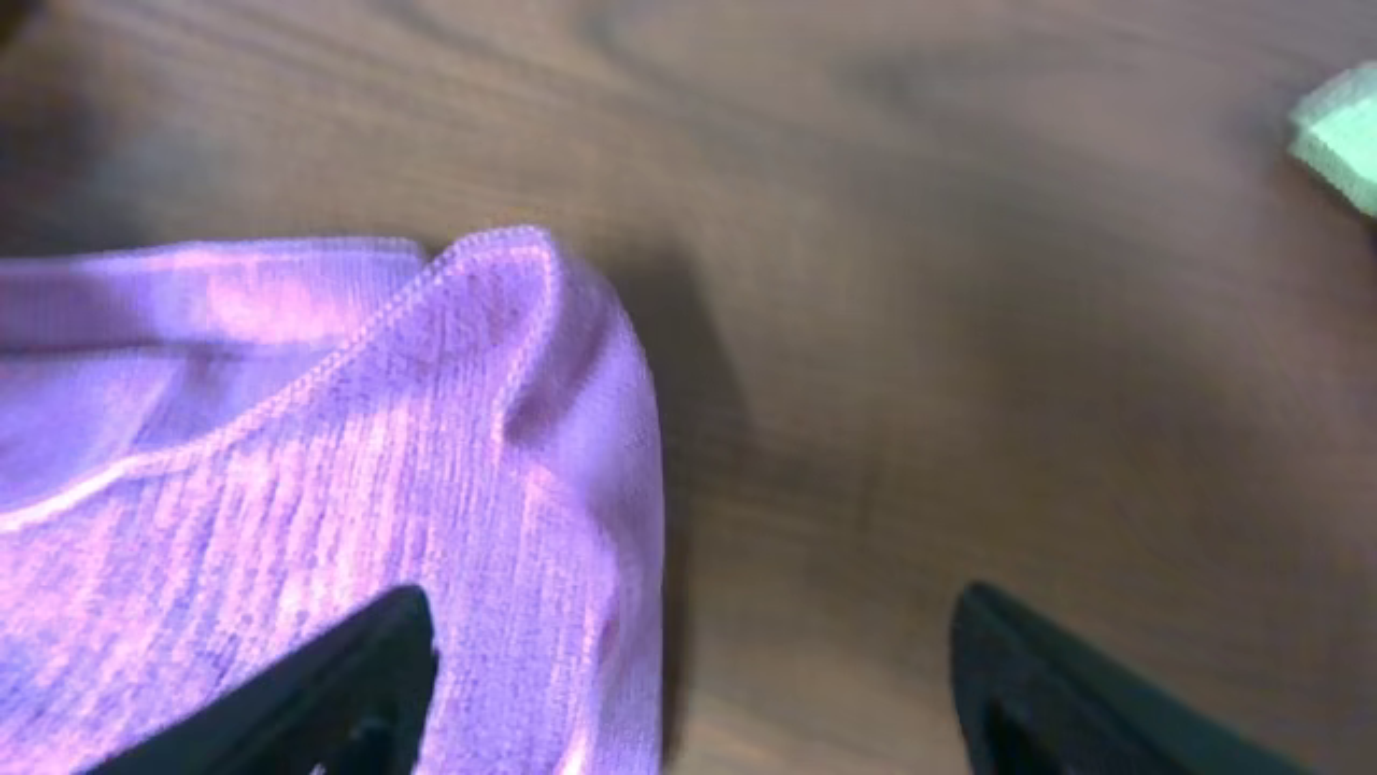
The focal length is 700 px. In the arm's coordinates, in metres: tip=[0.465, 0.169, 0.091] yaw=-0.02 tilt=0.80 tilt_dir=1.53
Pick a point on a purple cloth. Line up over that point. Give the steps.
Purple cloth: at (323, 420)
Going straight down, the gripper lands at: (674, 648)
Error right in the picture ≈ -0.100 m
Error up in the picture ≈ 0.059 m
Picture right, in the arm's axes = (cos(yaw), sin(yaw)) = (cos(-0.02), sin(-0.02)) = (1.000, -0.020)
Picture up, in the arm's axes = (-sin(yaw), cos(yaw)) = (0.020, 1.000)
Move = error right × picture right + error up × picture up = -0.100 × (1.000, -0.020) + 0.059 × (0.020, 1.000) = (-0.099, 0.061) m
Target = tip + move = (0.465, 0.169) + (-0.099, 0.061) = (0.366, 0.230) m
Length of the move = √((-0.099)² + 0.061²) = 0.116 m
Already lined up (within 0.02 m)? 0.116 ≥ 0.02, so no
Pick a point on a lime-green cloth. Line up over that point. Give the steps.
Lime-green cloth: at (1337, 115)
Going straight down, the gripper lands at: (674, 648)
Error right in the picture ≈ 0.221 m
Error up in the picture ≈ 0.168 m
Picture right, in the arm's axes = (cos(yaw), sin(yaw)) = (cos(-0.02), sin(-0.02)) = (1.000, -0.020)
Picture up, in the arm's axes = (-sin(yaw), cos(yaw)) = (0.020, 1.000)
Move = error right × picture right + error up × picture up = 0.221 × (1.000, -0.020) + 0.168 × (0.020, 1.000) = (0.224, 0.164) m
Target = tip + move = (0.465, 0.169) + (0.224, 0.164) = (0.689, 0.333) m
Length of the move = √(0.224² + 0.164²) = 0.278 m
Already lined up (within 0.02 m)? 0.278 ≥ 0.02, so no
